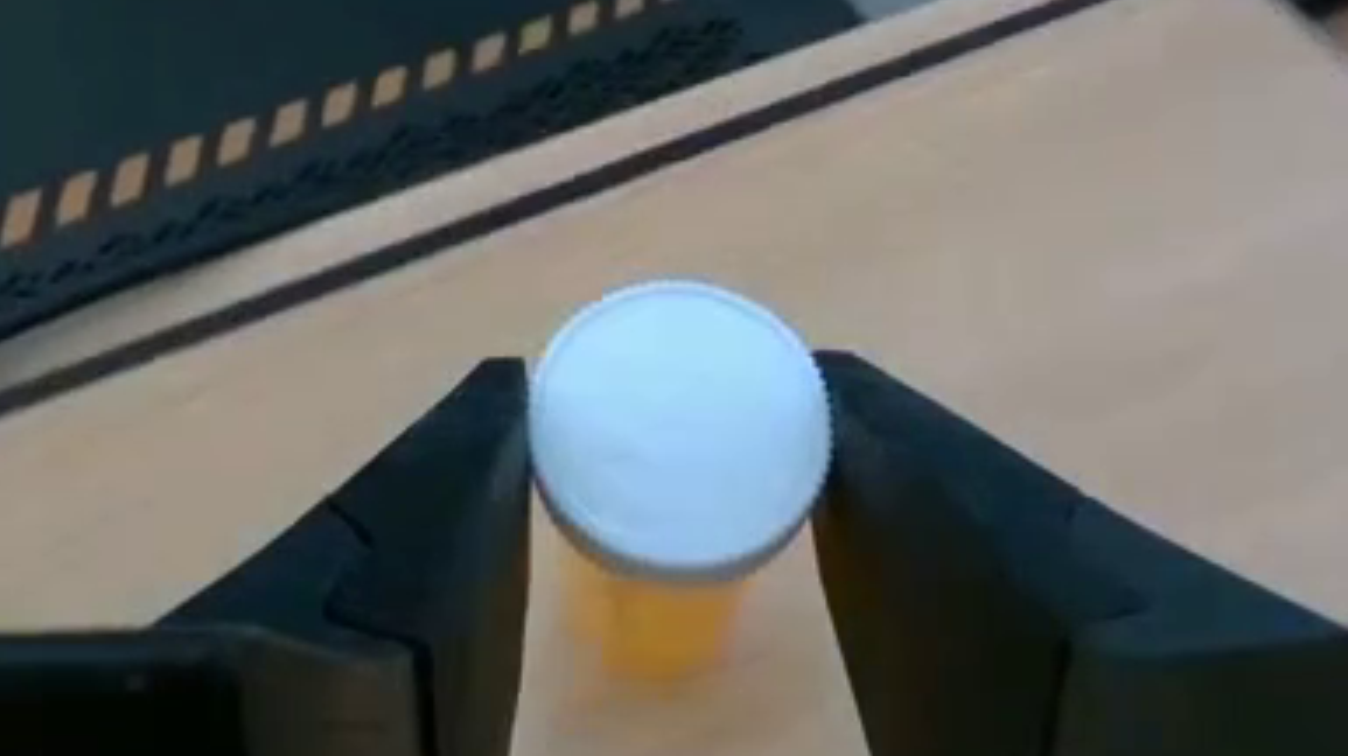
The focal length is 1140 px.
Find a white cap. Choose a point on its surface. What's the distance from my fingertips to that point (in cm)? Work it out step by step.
Where the fingertips would meet: at (663, 412), depth ≈ 11.0 cm
White cap: at (681, 432), depth ≈ 9.8 cm
Forward = object depth − fingertip depth = 9.8 − 11.0 = -1.2 cm
Right of the fingertips ≈ 0.1 cm
Down from the fingertips ≈ 0.0 cm
Straight-line distance = √(forward² + right² + down²) = √((-1.2)² + 0.1² + 0.0²) = 1.2 cm
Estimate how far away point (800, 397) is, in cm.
9.8
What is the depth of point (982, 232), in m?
0.186
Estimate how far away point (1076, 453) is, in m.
0.163
